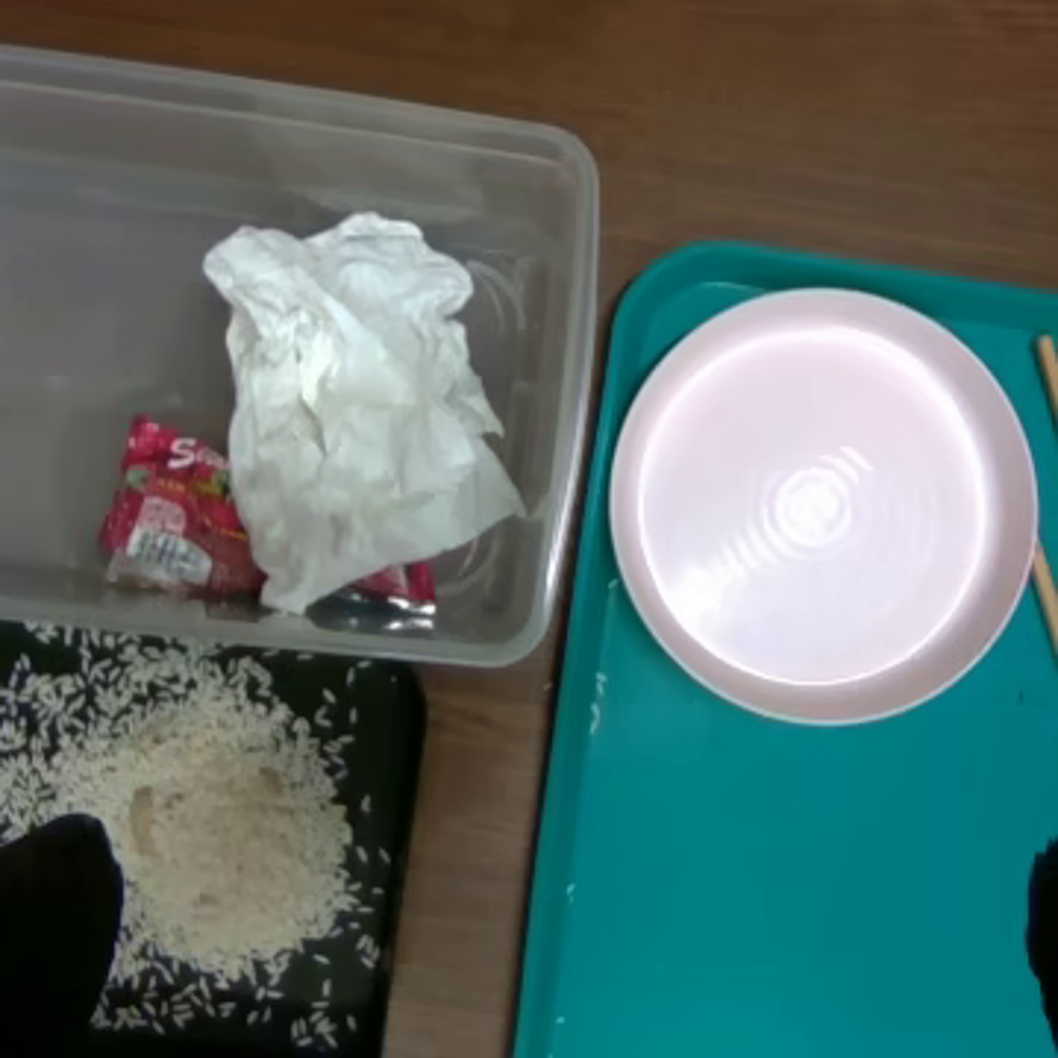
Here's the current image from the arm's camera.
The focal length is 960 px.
**Question:** Can you estimate how wide the white tissue at <371, 483> actually is? Reply in plain English.
**Answer:** Close to 9.8 centimetres.

**Question:** please estimate depth for the white tissue at <371, 483>
Reply in plain English.
**Answer:** I'd estimate 37.5 centimetres.

